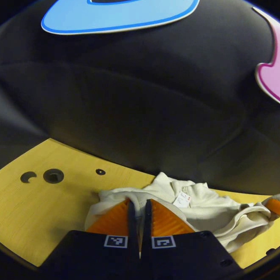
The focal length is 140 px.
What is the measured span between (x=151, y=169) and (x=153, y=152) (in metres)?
0.08

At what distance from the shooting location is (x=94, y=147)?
1.052ft

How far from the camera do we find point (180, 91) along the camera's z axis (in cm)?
18.0

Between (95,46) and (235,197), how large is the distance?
1.869ft

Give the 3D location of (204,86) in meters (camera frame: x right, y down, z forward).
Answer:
(0.093, -0.089, 0.166)

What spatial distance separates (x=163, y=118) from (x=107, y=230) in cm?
19.5

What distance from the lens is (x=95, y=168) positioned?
1.106 feet

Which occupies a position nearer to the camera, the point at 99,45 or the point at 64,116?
the point at 99,45

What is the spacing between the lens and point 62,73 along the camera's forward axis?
0.617 ft

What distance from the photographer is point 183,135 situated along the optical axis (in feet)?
0.77

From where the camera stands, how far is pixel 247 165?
0.25 metres

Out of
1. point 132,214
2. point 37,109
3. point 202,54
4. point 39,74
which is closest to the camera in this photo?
point 132,214

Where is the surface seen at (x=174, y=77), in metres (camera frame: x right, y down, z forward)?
(0.048, -0.100, 0.169)

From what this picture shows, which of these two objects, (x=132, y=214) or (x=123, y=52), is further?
(x=123, y=52)

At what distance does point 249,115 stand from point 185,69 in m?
0.14

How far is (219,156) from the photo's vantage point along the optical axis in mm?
247

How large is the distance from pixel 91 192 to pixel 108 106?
20.9 cm

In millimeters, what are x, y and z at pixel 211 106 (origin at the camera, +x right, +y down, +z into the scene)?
(111, -60, 183)

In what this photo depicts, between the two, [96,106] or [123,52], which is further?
[96,106]

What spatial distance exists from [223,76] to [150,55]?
11.0 cm

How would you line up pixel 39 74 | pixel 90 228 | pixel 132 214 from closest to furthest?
pixel 90 228, pixel 132 214, pixel 39 74

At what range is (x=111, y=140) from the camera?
28.7cm

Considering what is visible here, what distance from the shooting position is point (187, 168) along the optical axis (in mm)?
300
